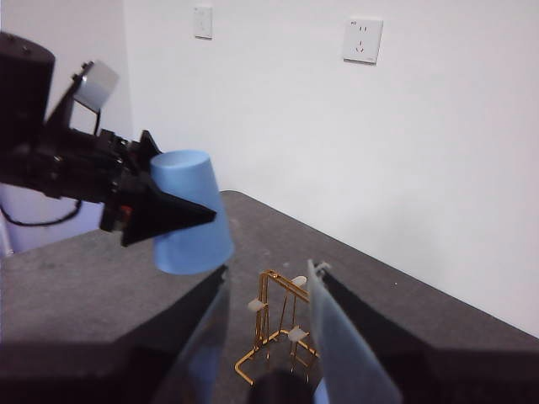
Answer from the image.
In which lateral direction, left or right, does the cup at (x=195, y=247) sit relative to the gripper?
Left
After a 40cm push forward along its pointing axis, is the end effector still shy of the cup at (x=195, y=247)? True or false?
False
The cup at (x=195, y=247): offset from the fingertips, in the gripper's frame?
Left by 7.6cm, down by 9.9cm, forward by 20.4cm
